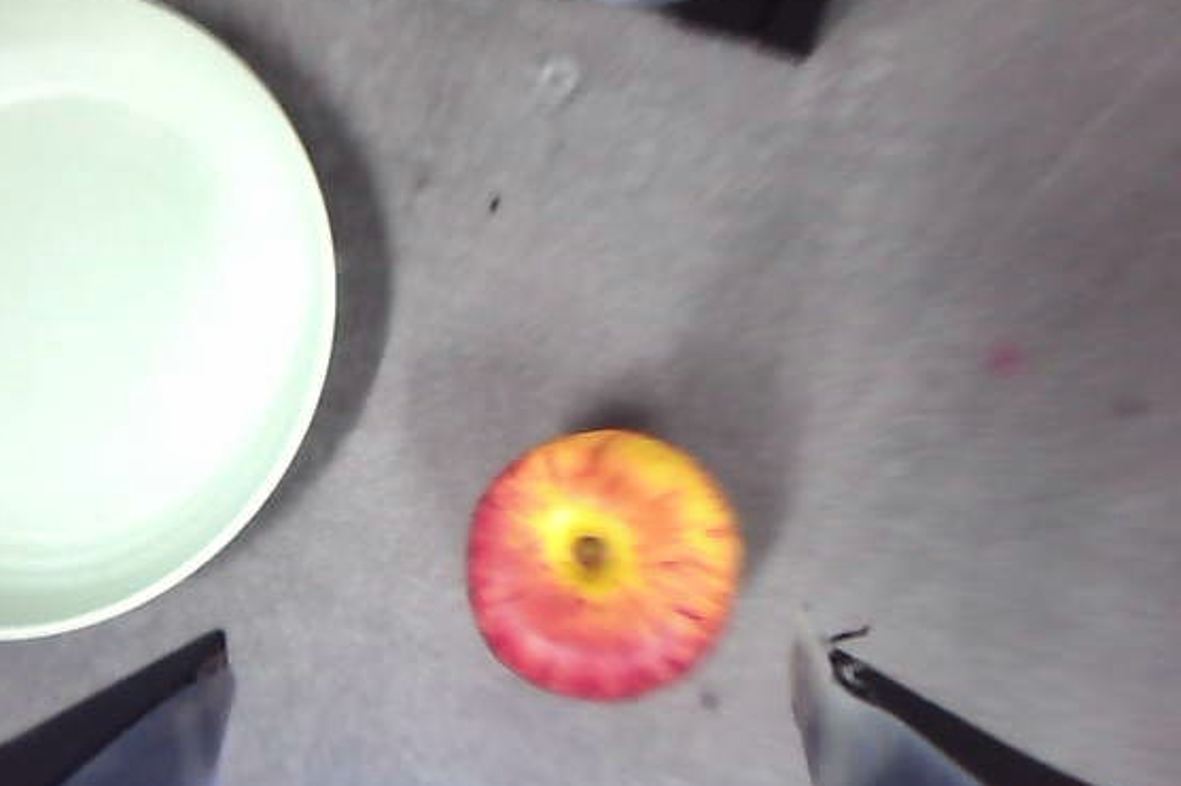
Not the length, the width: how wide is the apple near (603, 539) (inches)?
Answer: 2.6 in
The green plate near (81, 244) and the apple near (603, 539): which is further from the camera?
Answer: The green plate
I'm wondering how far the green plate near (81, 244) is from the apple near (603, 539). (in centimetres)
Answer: 20.1 cm
